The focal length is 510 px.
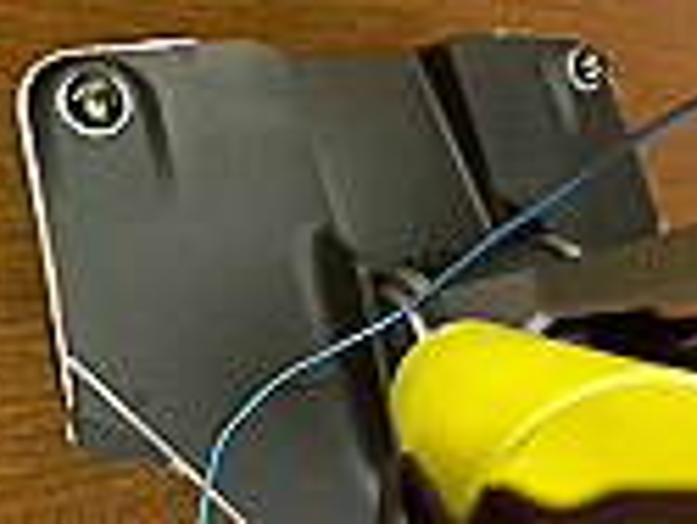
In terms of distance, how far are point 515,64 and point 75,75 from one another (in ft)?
1.496

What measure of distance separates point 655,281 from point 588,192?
1.292 ft

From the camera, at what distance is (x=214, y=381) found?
0.380 meters

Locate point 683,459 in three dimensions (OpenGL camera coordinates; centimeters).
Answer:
(8.8, -5.2, -13.6)

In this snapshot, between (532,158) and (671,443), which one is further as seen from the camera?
(532,158)

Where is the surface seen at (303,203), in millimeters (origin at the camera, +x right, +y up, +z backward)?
(-39, 51, -442)

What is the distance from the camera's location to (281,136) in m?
0.452

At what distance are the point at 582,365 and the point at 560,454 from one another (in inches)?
1.88

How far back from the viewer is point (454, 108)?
1.839 ft

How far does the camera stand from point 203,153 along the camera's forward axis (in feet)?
1.392

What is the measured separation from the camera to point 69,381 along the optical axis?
35.4 centimetres

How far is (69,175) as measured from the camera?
381 mm

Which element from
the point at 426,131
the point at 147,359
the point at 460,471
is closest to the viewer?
the point at 460,471

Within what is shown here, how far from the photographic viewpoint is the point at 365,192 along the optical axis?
1.659 feet

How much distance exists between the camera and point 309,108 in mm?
516

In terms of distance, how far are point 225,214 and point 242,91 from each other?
11.8cm

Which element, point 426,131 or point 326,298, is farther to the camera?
point 426,131
